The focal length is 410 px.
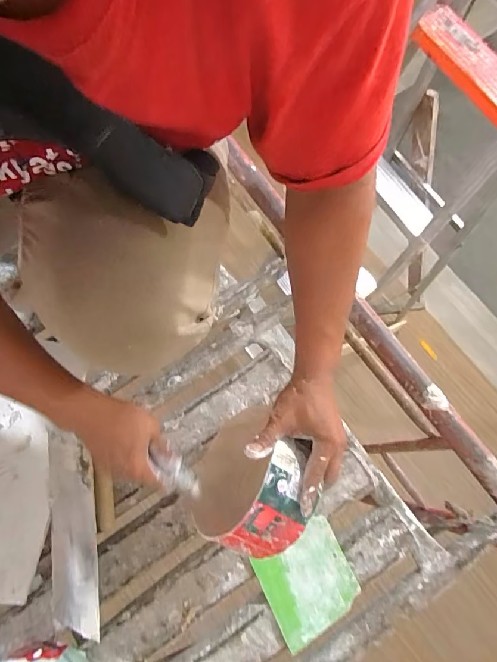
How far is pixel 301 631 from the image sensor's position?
538 mm

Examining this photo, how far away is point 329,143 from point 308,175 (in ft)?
0.109

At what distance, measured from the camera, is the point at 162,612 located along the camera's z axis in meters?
0.536

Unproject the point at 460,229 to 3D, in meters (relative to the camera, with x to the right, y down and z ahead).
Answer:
(0.632, -0.299, 1.324)

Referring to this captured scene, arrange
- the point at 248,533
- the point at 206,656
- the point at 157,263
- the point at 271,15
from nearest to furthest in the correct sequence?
the point at 271,15 < the point at 157,263 < the point at 248,533 < the point at 206,656

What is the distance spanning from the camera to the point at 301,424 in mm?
460

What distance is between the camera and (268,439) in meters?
0.450

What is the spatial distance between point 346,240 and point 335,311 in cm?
7.4

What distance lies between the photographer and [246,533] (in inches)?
17.01

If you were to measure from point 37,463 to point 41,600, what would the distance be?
7.51 inches

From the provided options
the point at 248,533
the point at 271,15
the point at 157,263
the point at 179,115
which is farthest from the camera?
the point at 248,533

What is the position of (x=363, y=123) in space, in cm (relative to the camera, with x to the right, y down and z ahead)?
(8.3, -15.1, 32.1)

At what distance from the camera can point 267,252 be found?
2.719ft

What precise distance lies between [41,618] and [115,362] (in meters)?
0.478

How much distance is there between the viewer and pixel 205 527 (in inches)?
19.91

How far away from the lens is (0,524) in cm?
53.3

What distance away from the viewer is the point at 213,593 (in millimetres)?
551

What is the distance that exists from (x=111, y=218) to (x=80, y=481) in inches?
15.33

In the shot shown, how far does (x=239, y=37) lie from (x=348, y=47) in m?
0.067

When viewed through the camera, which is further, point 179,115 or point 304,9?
point 179,115

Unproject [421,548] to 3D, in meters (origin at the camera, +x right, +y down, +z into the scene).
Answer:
(0.247, 0.318, 0.593)

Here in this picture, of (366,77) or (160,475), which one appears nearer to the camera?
(366,77)

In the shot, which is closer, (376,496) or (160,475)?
(160,475)
